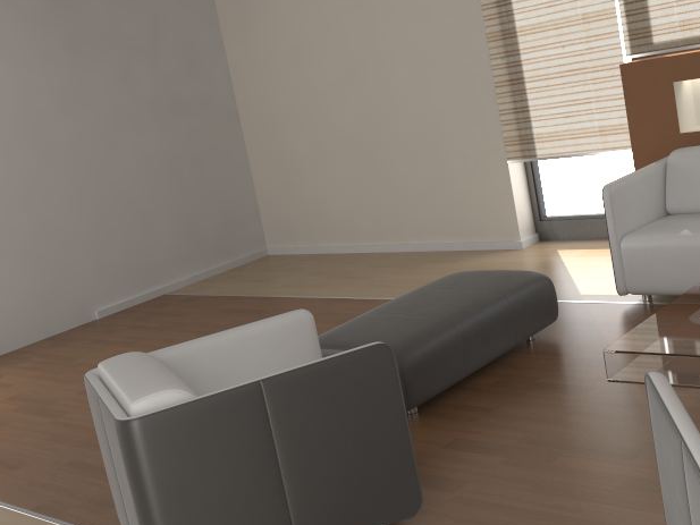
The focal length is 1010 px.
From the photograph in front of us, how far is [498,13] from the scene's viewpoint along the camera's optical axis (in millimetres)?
6892

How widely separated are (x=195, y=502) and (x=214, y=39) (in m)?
6.29

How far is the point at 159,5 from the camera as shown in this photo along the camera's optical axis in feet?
27.1

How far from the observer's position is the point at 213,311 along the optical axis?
727 cm

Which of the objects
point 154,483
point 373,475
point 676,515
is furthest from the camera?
point 373,475

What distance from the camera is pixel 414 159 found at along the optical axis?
305 inches

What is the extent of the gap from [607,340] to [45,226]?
14.5ft

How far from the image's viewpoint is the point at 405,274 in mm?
7216

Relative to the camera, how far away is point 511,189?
7245 mm

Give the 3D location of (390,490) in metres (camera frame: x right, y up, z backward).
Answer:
(0.13, -0.75, -3.32)

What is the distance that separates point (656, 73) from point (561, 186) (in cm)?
128

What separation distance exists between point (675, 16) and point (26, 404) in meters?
4.49

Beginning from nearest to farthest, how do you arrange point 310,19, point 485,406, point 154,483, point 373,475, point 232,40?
1. point 154,483
2. point 373,475
3. point 485,406
4. point 310,19
5. point 232,40

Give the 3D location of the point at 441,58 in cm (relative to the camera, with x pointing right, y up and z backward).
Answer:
(67, 149, -732)

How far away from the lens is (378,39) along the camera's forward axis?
7654mm

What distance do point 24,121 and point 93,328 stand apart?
1.62 metres

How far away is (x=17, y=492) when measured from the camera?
4.43 metres

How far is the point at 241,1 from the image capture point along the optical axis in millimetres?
8502

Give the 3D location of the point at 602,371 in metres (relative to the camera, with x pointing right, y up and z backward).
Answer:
(1.12, -0.48, -4.53)

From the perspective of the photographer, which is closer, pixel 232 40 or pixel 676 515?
pixel 676 515

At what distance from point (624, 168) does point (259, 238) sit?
137 inches

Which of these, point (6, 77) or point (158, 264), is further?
point (158, 264)

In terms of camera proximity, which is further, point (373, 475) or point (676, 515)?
point (373, 475)
